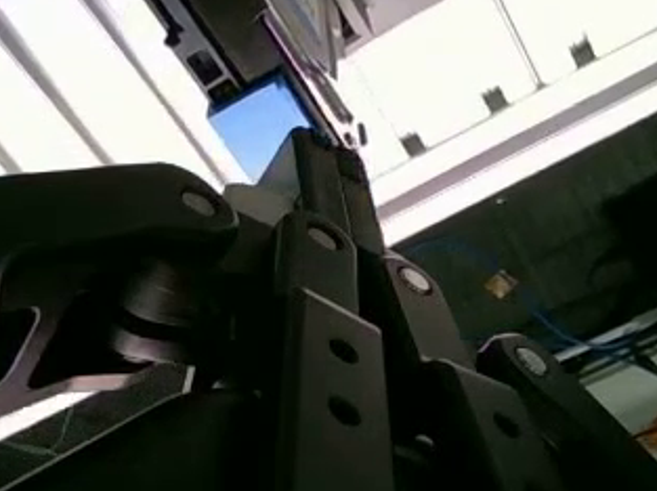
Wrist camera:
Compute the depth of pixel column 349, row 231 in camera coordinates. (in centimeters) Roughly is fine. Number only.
13
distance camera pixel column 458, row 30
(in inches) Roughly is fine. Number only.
14
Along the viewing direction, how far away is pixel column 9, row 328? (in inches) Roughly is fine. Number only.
4
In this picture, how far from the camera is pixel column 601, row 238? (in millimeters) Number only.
1395
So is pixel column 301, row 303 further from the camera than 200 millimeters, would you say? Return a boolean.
False
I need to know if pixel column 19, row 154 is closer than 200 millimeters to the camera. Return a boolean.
False
